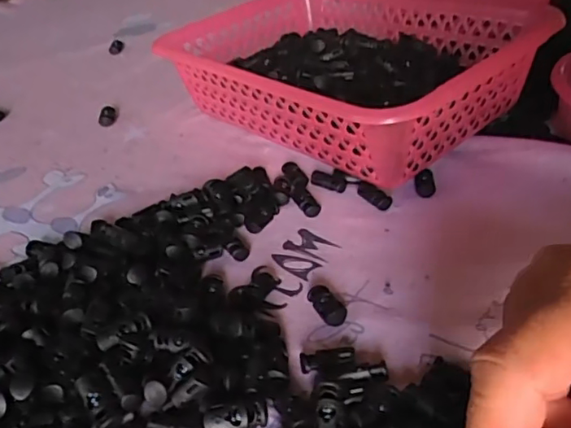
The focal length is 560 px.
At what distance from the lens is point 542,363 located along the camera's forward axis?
15.0cm

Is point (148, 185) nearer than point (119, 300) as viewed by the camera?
No

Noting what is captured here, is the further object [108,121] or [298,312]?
[108,121]

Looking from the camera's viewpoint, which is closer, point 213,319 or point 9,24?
point 213,319

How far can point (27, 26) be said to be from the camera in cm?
79.7

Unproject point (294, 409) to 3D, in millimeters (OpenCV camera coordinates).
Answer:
(4, 90, 254)

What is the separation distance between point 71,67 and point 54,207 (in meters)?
0.302

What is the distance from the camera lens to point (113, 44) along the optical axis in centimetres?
71.2

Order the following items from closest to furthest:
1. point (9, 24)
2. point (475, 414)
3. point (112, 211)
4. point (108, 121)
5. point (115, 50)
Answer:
1. point (475, 414)
2. point (112, 211)
3. point (108, 121)
4. point (115, 50)
5. point (9, 24)

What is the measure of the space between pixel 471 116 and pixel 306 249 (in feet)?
0.528

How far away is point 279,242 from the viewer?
376mm

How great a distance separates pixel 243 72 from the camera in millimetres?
425

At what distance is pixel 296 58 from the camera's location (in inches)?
18.61

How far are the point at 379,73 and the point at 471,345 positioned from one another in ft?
0.806

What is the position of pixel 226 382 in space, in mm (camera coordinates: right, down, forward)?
(-28, 79, 262)

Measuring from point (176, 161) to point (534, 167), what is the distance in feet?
0.926

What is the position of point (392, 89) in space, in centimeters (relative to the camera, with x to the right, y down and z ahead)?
(8.5, -9.8, 44.8)

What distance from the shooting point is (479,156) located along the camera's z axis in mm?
437

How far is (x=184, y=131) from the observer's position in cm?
52.1

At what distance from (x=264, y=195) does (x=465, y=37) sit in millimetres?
236

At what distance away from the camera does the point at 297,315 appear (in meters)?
0.318

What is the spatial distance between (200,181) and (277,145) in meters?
0.075

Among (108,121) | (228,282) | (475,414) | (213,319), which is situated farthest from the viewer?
(108,121)
